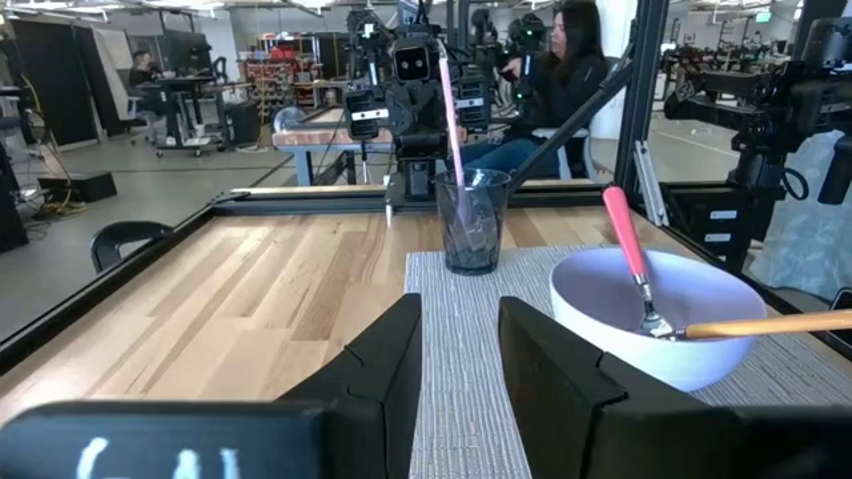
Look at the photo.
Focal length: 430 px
Prompt: What's the actual width across the cup at pixel (471, 205)? Answer in cm. No need to be exact.
Response: Roughly 7 centimeters

Prompt: So how long's the cup at pixel (471, 205)? Answer in cm. No need to be exact.
Response: Roughly 13 centimeters

Prompt: distance from camera to the pink-handled utensil at pixel (655, 319)? Answer in cm. No need to be exact.
Response: Roughly 35 centimeters

Prompt: Distance between the handle at pixel (614, 193) and the pink-handled utensil at pixel (655, 319) please
Answer in cm. No need to be exact.
Response: Roughly 13 centimeters

Prompt: Identify the one closer to the camera: the handle at pixel (614, 193) or the cup at pixel (471, 205).
Response: The handle

